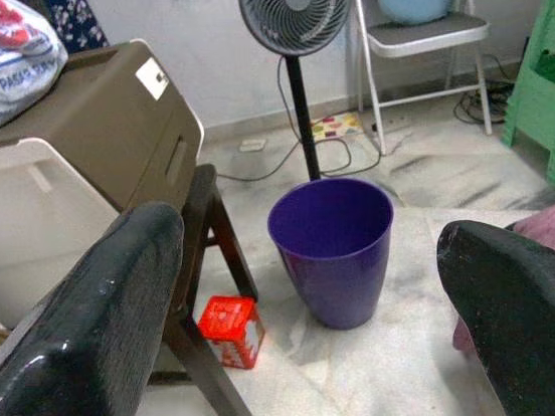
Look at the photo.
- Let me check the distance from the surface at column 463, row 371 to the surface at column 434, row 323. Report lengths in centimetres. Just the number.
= 12.4
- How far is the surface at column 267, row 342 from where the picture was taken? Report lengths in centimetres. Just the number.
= 101.9
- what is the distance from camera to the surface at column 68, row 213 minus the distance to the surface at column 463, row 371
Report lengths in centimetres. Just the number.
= -39.0
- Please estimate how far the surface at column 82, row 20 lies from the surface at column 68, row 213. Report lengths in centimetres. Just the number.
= 117.7
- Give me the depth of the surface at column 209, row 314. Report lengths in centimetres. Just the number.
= 96.2
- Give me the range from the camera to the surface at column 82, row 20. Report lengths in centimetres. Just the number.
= 137.0
